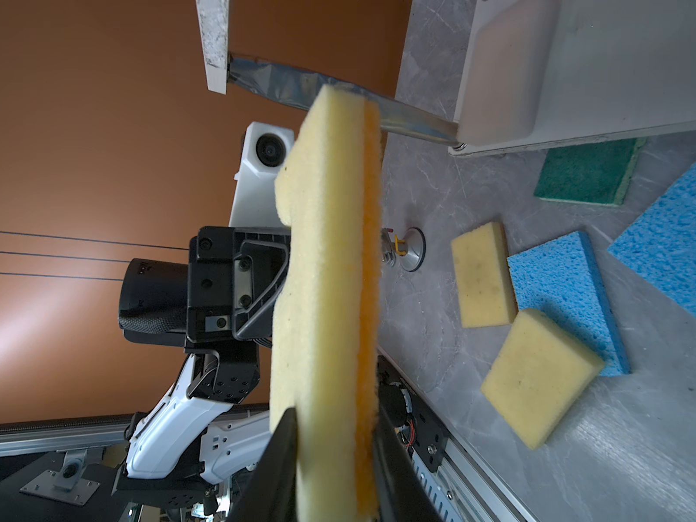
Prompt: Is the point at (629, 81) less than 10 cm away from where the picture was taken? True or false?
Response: false

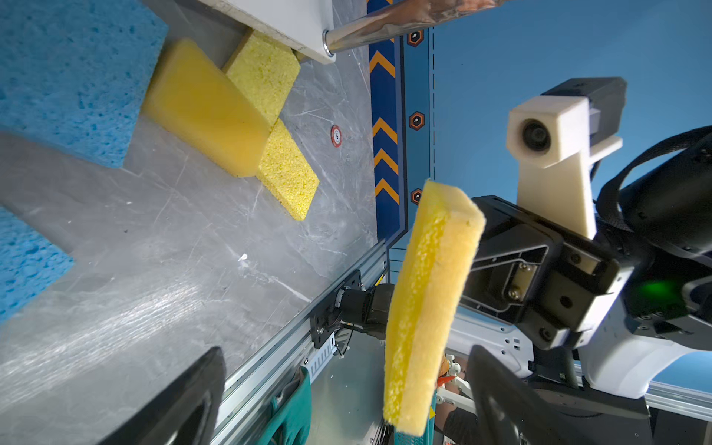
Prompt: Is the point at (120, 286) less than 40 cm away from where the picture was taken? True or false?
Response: true

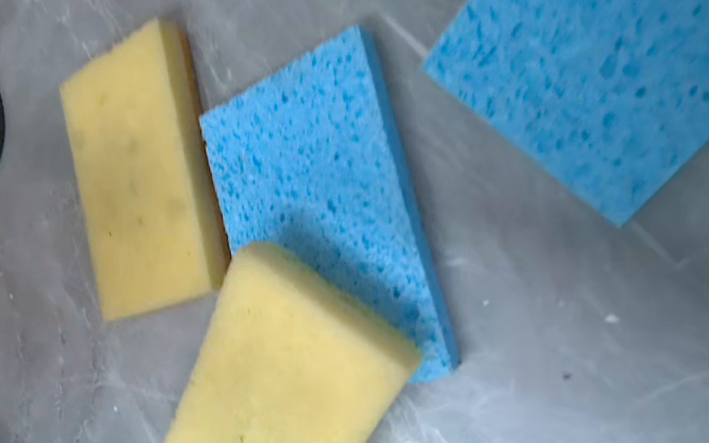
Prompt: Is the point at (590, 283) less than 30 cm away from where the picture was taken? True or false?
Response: true

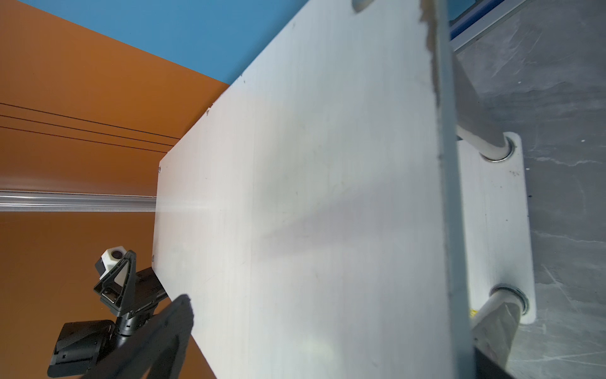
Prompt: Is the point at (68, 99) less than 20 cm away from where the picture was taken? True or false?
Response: false

